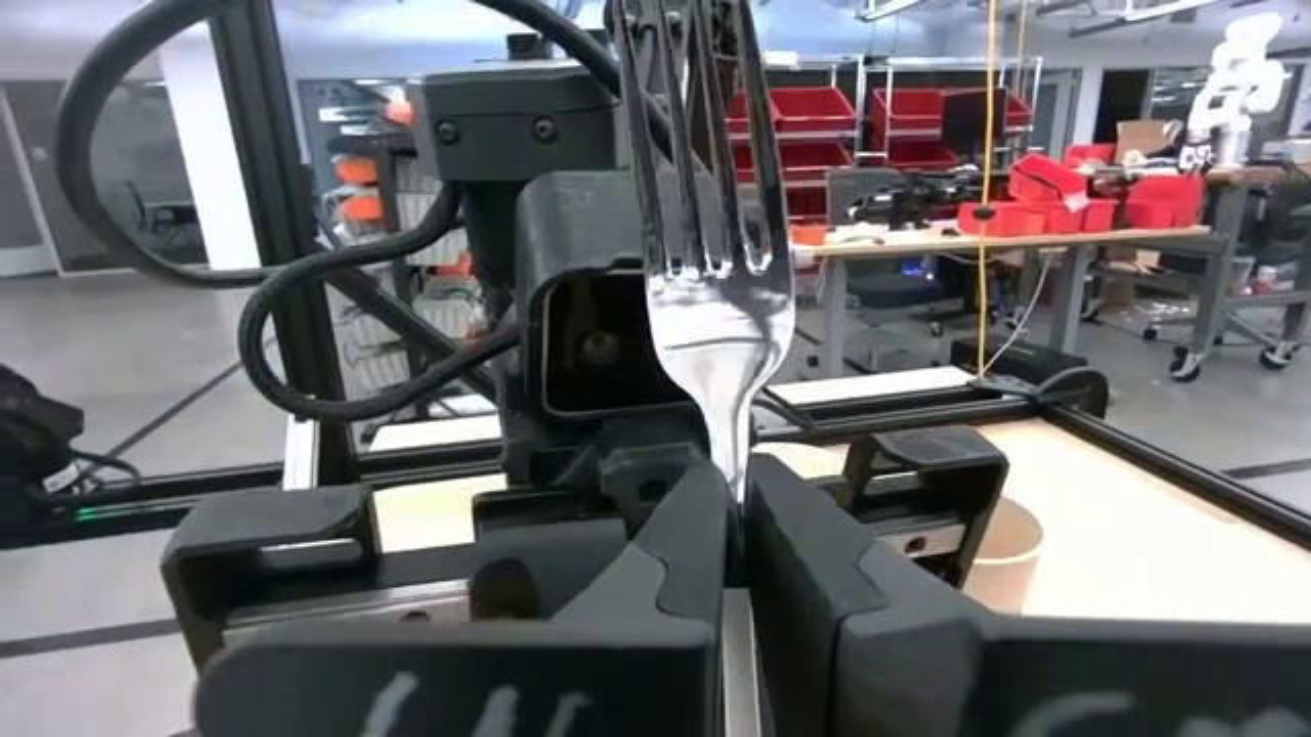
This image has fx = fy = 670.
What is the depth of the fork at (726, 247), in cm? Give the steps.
True span ≈ 2.4 cm
Endpoints: (643, 257), (787, 240)
Span in the image = √((787 − 643)² + (257 − 240)²) = 145 px
Distance from the camera = focal length × true span ÷ span in the image = 670 × 2.4 ÷ 145 = 11.1 cm
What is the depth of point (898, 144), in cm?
359.2
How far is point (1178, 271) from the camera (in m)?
2.948
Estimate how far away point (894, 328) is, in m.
3.213
